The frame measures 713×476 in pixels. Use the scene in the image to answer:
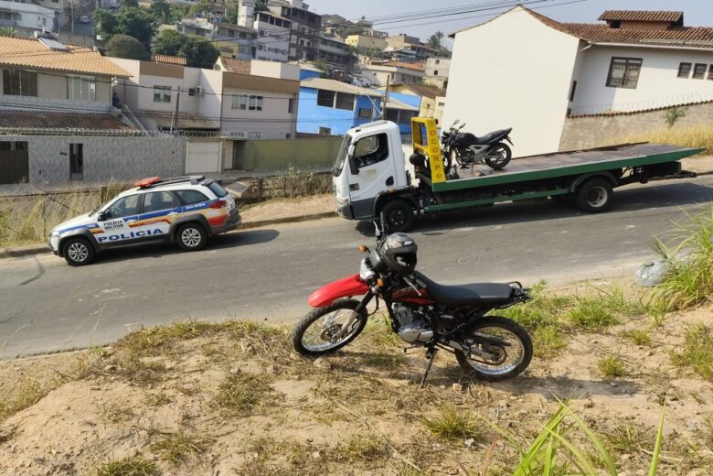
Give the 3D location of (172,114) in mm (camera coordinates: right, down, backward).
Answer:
(-13148, -8776, -41438)

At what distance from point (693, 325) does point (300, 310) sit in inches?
194

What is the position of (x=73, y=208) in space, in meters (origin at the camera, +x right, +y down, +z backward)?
(-8.00, -0.84, -16.42)

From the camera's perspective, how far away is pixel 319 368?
213 inches

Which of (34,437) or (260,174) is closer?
(34,437)

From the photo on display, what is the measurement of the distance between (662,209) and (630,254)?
3.35 metres

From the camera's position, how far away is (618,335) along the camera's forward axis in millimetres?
5906

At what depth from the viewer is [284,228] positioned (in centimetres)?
1424

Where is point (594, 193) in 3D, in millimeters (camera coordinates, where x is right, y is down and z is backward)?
(5044, -939, -12297)

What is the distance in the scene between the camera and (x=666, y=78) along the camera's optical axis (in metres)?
24.2

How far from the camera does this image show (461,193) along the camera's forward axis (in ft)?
40.2

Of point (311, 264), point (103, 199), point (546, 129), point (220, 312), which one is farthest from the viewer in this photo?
point (546, 129)

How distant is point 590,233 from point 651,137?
8.90m

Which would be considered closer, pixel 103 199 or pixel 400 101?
pixel 103 199

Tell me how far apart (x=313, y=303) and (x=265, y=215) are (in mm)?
10421

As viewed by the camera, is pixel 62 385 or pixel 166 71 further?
pixel 166 71

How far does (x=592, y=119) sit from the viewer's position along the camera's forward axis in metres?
23.1

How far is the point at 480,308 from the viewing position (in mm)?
5102

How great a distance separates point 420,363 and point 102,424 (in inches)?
112

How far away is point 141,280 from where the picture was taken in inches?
417

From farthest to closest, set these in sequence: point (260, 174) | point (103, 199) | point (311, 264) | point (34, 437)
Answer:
point (260, 174), point (103, 199), point (311, 264), point (34, 437)

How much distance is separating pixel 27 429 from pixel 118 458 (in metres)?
0.97

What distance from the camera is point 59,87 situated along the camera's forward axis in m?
33.8
